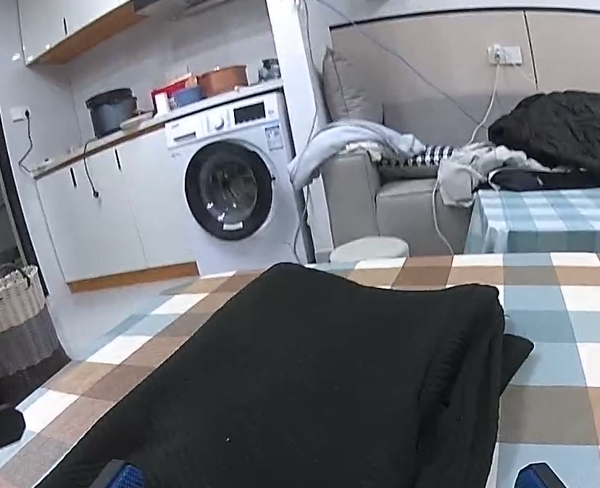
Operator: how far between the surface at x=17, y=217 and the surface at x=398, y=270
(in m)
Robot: 2.99 metres
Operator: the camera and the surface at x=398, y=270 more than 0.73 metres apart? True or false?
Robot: False
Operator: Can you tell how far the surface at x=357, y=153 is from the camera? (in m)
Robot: 1.76 metres
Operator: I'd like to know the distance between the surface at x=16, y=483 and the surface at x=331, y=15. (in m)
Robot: 2.70 metres
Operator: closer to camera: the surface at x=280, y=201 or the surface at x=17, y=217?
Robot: The surface at x=280, y=201
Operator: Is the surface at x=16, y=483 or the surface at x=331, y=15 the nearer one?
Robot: The surface at x=16, y=483
